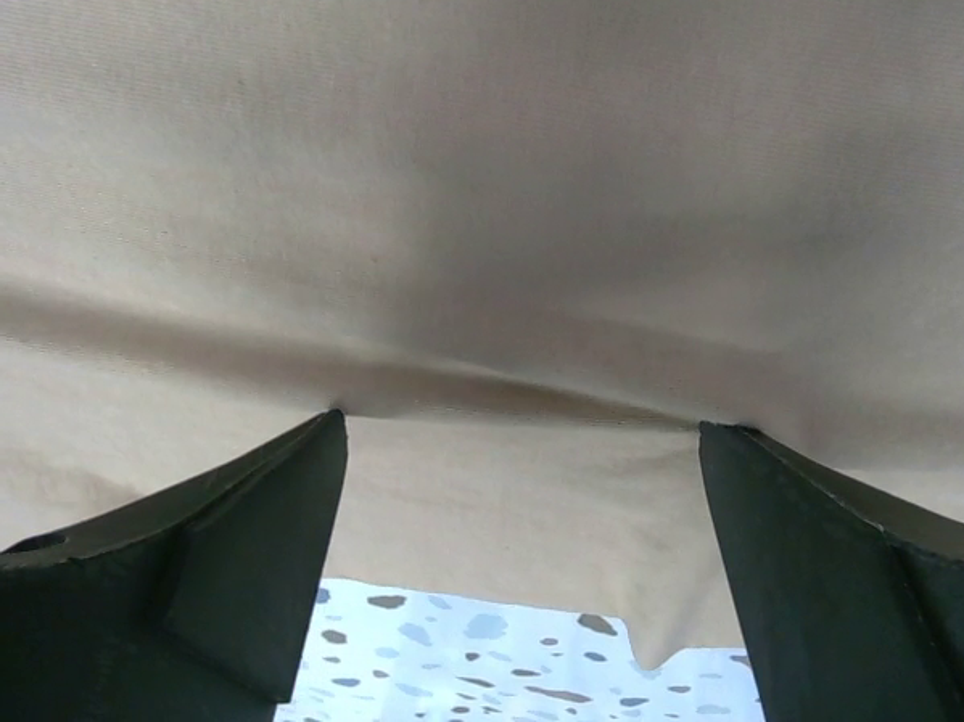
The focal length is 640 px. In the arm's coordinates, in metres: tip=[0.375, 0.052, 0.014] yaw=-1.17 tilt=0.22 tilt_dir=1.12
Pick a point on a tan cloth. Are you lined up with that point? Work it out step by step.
Tan cloth: pixel (596, 198)
Where the gripper would land: (524, 409)
Offset right in the picture: about 0.013 m
Offset up in the picture: about 0.057 m
Picture right, in the arm's axes = (cos(yaw), sin(yaw)) = (cos(-1.17), sin(-1.17)) = (0.390, -0.921)
Picture up, in the arm's axes = (-sin(yaw), cos(yaw)) = (0.921, 0.390)
Move = offset right * picture right + offset up * picture up = 0.013 * (0.390, -0.921) + 0.057 * (0.921, 0.390) = (0.058, 0.010) m
Goal = tip + move = (0.375, 0.052) + (0.058, 0.010) = (0.433, 0.062) m
Length of the move = sqrt(0.058^2 + 0.010^2) = 0.059 m
Lined up (within 0.02 m)? 0.059 >= 0.02, so no
